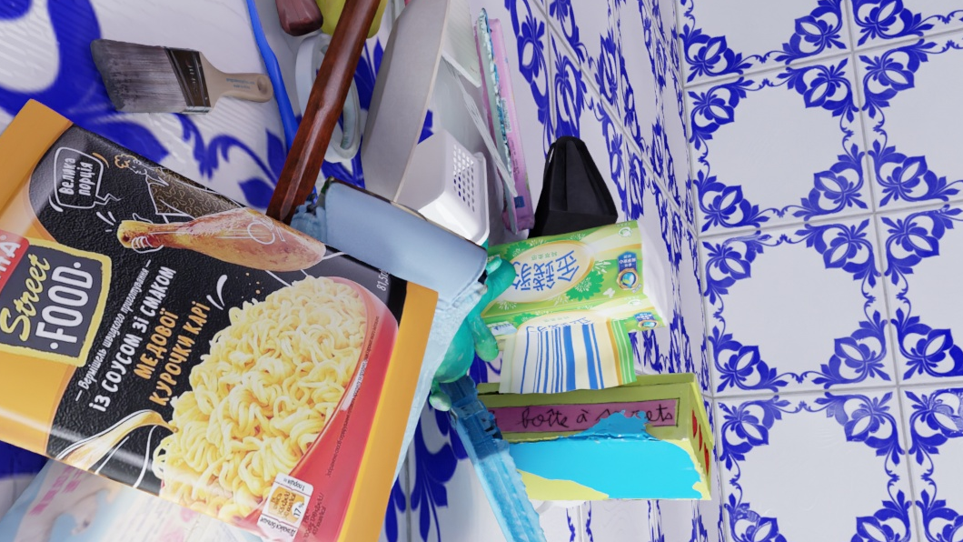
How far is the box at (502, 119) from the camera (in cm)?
88.8
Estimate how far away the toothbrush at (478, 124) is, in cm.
83.8
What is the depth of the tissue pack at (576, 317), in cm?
80.9
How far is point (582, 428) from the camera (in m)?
0.781
